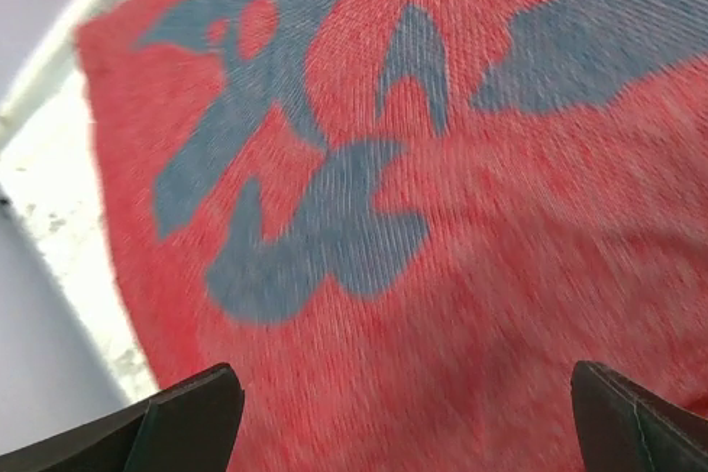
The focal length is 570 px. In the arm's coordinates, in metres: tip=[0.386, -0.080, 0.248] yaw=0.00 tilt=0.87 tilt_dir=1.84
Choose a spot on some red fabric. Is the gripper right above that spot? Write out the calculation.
Red fabric: at (653, 232)
Where the gripper would land: (525, 316)
Error right in the picture ~ 0.072 m
Error up in the picture ~ 0.046 m
Picture right, in the arm's axes = (cos(yaw), sin(yaw)) = (cos(0.00), sin(0.00)) = (1.000, 0.000)
Picture up, in the arm's axes = (-sin(yaw), cos(yaw)) = (0.000, 1.000)
Move = error right * picture right + error up * picture up = 0.072 * (1.000, 0.000) + 0.046 * (0.000, 1.000) = (0.072, 0.046) m
Target = tip + move = (0.386, -0.080) + (0.072, 0.046) = (0.458, -0.034) m
Length of the move = sqrt(0.072**2 + 0.046**2) = 0.085 m
Lined up (within 0.02 m)? 0.085 >= 0.02, so no
